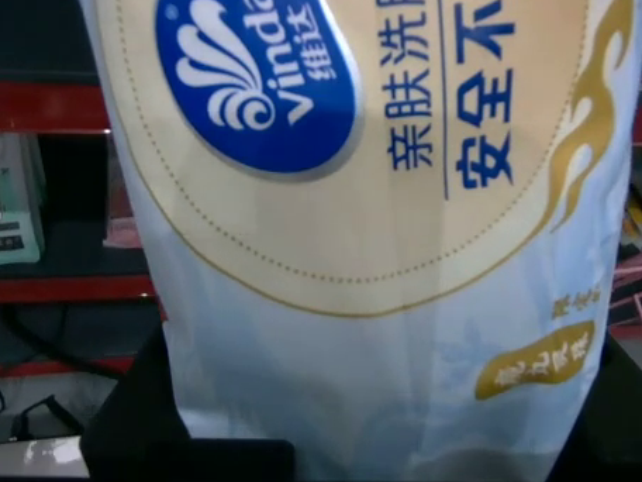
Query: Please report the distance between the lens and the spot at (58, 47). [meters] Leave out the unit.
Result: 0.343
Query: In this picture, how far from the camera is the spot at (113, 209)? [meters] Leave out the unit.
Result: 0.708
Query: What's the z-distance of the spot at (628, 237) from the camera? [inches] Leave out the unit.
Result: 33.4
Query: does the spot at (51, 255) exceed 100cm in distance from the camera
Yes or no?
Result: No.
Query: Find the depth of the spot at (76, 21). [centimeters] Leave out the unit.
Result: 35.0
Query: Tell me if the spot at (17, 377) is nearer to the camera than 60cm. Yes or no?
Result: No.
